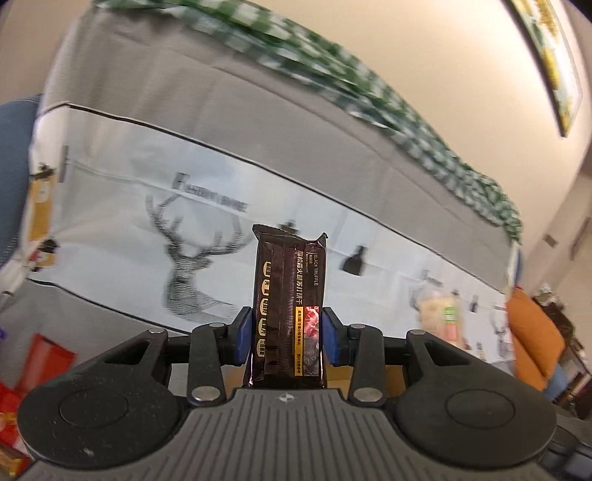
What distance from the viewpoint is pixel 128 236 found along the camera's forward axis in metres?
0.369

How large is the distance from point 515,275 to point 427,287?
3.039ft

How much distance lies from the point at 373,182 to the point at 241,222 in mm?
278

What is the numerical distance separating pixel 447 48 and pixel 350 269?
28.92 inches

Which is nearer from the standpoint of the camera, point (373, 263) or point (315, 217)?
point (315, 217)

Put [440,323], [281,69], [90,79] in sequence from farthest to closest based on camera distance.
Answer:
[440,323] → [281,69] → [90,79]

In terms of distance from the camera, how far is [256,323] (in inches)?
4.97

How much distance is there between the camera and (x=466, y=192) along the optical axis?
675 mm

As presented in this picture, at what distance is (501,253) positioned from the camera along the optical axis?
0.911m

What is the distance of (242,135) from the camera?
0.417 metres

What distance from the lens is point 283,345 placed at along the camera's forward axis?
4.88 inches

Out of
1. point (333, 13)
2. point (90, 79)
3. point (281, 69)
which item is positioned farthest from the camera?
point (333, 13)

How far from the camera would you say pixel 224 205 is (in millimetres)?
438

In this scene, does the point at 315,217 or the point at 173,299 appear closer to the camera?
the point at 173,299

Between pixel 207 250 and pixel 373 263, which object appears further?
pixel 373 263

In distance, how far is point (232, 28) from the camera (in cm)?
31.3

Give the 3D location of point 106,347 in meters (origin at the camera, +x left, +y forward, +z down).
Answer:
(0.210, 0.250, 0.115)

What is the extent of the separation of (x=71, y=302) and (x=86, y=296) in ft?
0.081

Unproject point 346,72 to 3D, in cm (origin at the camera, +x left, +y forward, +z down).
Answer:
(-10.3, 41.6, -31.5)

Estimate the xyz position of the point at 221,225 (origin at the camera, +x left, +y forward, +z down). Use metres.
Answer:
(0.110, 0.443, -0.035)

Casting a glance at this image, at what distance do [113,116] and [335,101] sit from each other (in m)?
0.374

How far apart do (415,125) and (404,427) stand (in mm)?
632

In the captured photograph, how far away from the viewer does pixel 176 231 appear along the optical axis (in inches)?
16.09
